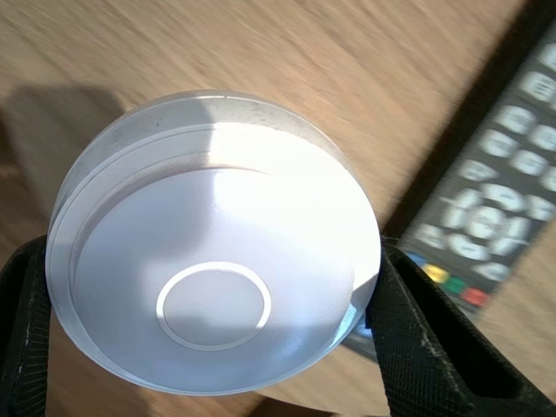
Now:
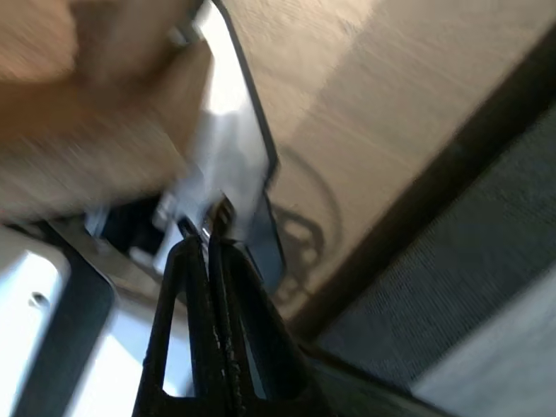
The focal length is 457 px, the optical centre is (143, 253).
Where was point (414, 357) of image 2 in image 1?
out of view
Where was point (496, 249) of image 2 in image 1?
out of view
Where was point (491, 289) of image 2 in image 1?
out of view
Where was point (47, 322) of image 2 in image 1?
out of view
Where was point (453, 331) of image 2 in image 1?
out of view
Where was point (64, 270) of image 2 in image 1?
out of view
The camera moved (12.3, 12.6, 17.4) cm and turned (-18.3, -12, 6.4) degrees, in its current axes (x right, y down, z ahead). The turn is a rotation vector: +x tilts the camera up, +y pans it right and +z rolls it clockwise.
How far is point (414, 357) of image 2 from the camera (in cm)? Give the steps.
Match in image 1: out of view, so can't triangulate
Depth by eye ≈ 51.2 cm
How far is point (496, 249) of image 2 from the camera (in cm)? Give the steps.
Match in image 1: out of view, so can't triangulate
Depth by eye ≈ 48.0 cm
